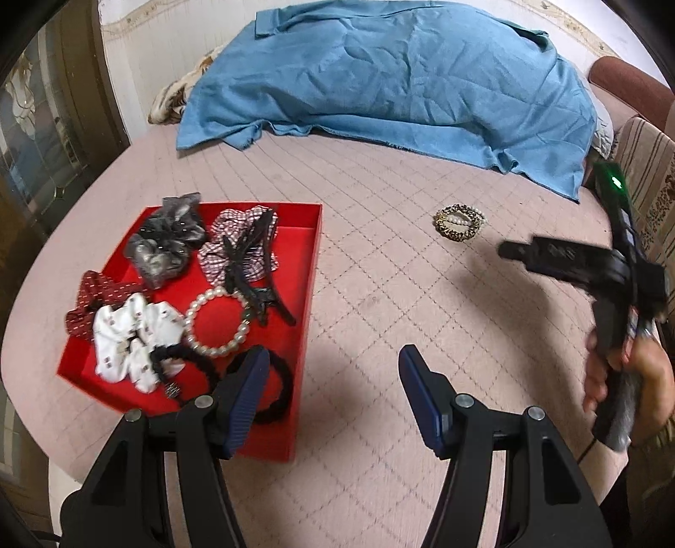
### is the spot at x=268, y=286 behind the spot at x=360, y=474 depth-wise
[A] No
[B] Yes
B

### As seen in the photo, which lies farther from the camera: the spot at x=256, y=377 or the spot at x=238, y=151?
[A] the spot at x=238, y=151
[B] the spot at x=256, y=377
A

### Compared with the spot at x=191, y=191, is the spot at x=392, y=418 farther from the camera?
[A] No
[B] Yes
A

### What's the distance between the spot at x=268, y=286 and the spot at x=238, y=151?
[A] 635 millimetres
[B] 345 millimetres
B

